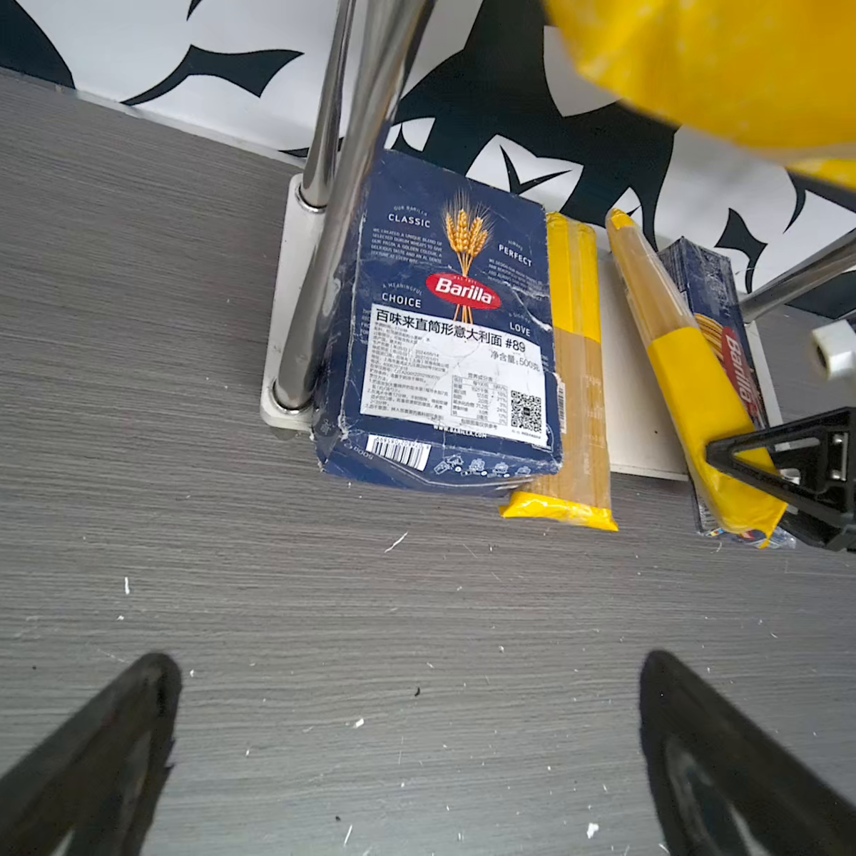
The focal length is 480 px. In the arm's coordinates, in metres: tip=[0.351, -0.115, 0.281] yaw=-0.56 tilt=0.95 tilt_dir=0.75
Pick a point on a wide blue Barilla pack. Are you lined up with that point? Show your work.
Wide blue Barilla pack: at (449, 319)
Where the gripper would land, going straight down: (268, 660)
Gap right in the image: about 0.077 m
Gap up in the image: about 0.179 m
Image right, in the arm's axes = (cos(yaw), sin(yaw)) = (cos(-0.56), sin(-0.56)) = (0.847, -0.531)
Image up, in the arm's axes = (-sin(yaw), cos(yaw)) = (0.531, 0.847)
Move = gap right * image right + gap up * image up = 0.077 * (0.847, -0.531) + 0.179 * (0.531, 0.847) = (0.160, 0.111) m
Target = tip + move = (0.351, -0.115) + (0.160, 0.111) = (0.511, -0.004) m
Distance to move = sqrt(0.160^2 + 0.111^2) = 0.195 m
Lined up (within 0.02 m)? 0.195 >= 0.02, so no
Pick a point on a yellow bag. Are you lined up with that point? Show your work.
Yellow bag: at (573, 371)
Where the gripper would land, going straight down: (268, 660)
Gap right in the image: about 0.200 m
Gap up in the image: about 0.188 m
Image right, in the arm's axes = (cos(yaw), sin(yaw)) = (cos(-0.56), sin(-0.56)) = (0.847, -0.531)
Image up, in the arm's axes = (-sin(yaw), cos(yaw)) = (0.531, 0.847)
Move = gap right * image right + gap up * image up = 0.200 * (0.847, -0.531) + 0.188 * (0.531, 0.847) = (0.269, 0.053) m
Target = tip + move = (0.351, -0.115) + (0.269, 0.053) = (0.620, -0.062) m
Distance to move = sqrt(0.269^2 + 0.053^2) = 0.274 m
Lined up (within 0.02 m)? 0.274 >= 0.02, so no
